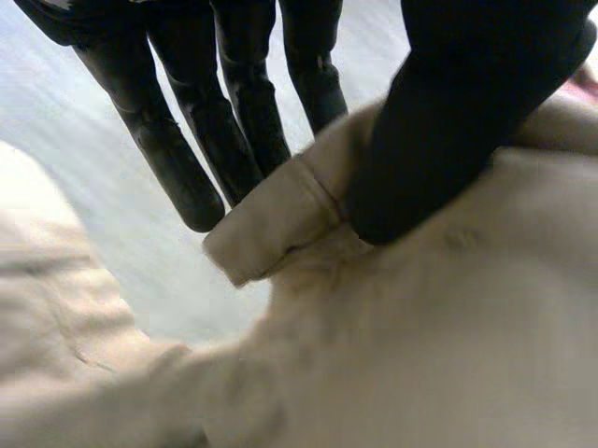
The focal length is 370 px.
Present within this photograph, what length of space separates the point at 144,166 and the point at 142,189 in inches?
1.72

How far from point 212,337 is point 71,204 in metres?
0.341

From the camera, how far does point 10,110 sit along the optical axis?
0.530m

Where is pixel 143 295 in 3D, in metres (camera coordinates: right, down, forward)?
(-0.267, 0.117, 0.624)

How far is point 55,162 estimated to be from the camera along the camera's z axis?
1.840 ft

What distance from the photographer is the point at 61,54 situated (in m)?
0.595

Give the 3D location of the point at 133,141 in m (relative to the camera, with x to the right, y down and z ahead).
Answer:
(-0.301, -0.155, 0.660)

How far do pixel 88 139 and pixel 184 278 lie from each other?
0.950ft

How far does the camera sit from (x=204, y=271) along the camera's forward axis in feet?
2.368

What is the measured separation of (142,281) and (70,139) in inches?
10.13

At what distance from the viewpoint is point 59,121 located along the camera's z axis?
0.576m

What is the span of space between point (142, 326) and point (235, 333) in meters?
0.197

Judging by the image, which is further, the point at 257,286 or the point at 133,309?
the point at 257,286

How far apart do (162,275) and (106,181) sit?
18.7 cm

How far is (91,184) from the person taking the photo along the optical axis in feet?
1.949

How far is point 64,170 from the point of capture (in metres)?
0.568

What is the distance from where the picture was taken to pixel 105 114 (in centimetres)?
63.2

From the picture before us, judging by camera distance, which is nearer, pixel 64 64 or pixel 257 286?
pixel 64 64

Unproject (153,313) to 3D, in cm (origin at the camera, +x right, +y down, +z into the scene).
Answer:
(-25.3, 14.9, 63.2)

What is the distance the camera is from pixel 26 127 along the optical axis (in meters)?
0.541

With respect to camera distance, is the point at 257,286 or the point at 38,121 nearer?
the point at 38,121
